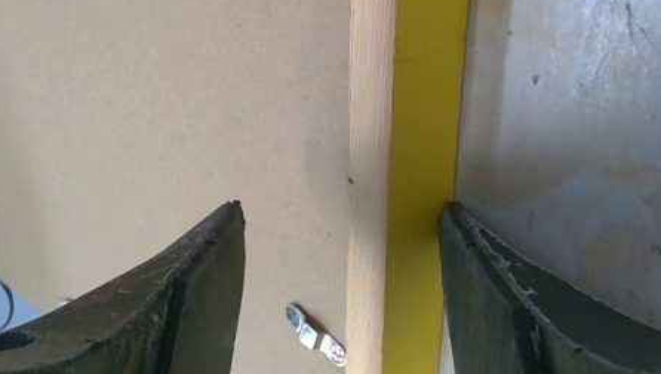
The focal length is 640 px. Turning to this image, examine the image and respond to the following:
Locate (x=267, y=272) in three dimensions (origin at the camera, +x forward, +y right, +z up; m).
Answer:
(0.201, -0.019, -0.026)

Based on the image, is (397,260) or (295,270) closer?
(397,260)

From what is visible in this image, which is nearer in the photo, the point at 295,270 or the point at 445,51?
the point at 445,51

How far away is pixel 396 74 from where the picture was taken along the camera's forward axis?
126 mm

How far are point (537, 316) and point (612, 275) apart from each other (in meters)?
0.04

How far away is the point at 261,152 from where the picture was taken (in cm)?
18.4

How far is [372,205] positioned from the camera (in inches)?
5.52

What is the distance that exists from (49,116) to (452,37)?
0.705 ft

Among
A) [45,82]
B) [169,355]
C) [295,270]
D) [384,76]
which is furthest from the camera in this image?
[45,82]

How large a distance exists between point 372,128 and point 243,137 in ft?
0.21

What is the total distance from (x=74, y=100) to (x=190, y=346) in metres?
0.19

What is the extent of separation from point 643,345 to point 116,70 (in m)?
0.20

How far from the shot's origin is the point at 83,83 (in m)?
0.25

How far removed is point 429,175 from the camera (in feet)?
0.46

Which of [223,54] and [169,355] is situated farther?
[223,54]

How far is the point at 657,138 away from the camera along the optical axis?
0.10 m

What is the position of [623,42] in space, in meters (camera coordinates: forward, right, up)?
(0.103, 0.049, 0.024)

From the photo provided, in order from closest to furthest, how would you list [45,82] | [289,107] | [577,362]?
1. [577,362]
2. [289,107]
3. [45,82]

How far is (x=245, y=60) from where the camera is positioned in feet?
0.58

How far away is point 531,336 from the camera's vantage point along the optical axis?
7.9cm

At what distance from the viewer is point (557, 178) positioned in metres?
0.12

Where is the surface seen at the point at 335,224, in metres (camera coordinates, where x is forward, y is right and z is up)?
(0.170, 0.001, -0.010)

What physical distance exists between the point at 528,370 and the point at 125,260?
22.5cm
